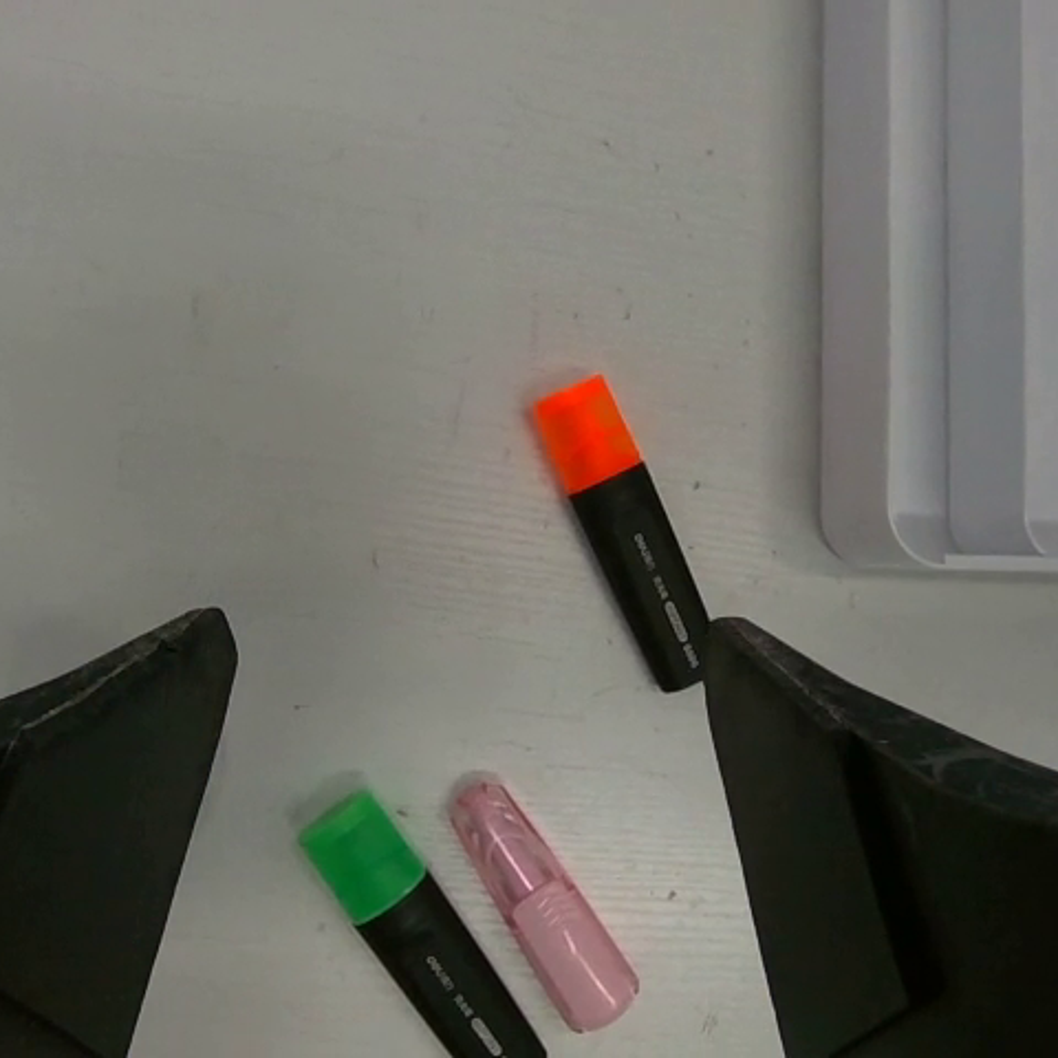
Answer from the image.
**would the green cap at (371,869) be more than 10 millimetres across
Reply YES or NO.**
YES

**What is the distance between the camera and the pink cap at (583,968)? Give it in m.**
0.268

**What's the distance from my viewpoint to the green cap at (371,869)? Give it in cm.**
25.8

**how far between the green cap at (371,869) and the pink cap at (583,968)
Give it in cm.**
7.4

